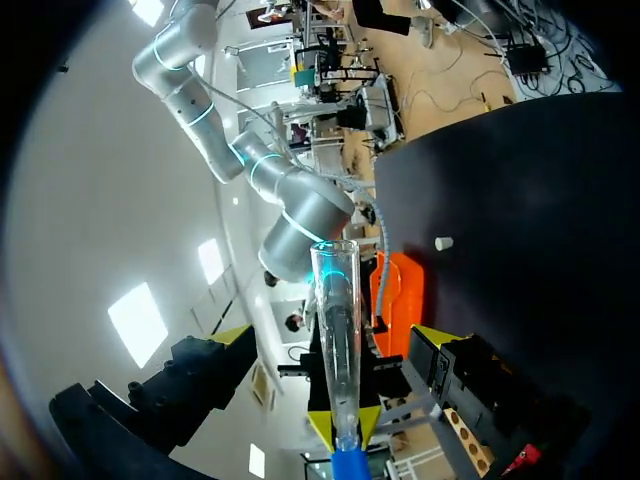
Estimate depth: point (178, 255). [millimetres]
Around 2106 millimetres
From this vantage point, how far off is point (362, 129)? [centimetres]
Around 187.5 centimetres
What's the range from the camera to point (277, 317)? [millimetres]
Around 5835 millimetres
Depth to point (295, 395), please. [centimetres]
Around 447.3 centimetres
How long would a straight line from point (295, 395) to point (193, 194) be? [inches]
Around 198.8 inches
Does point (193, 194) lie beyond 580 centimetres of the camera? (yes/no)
No
